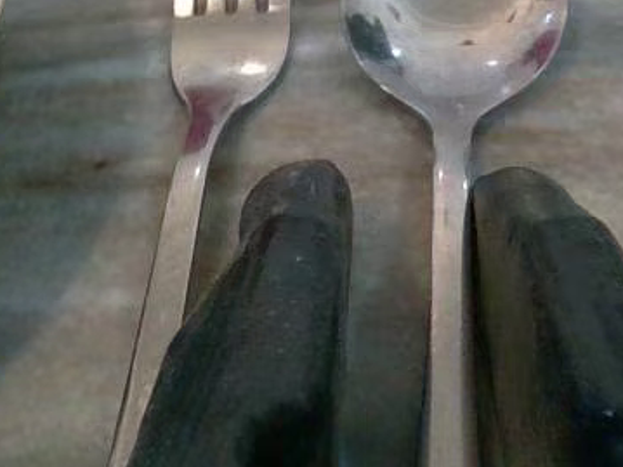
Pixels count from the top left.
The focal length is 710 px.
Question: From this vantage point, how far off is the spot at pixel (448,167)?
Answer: About 4.2 inches

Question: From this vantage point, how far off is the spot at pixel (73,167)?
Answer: About 4.7 inches

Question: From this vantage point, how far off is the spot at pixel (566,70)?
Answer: About 4.6 inches

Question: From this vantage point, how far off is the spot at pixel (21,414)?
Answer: About 3.8 inches

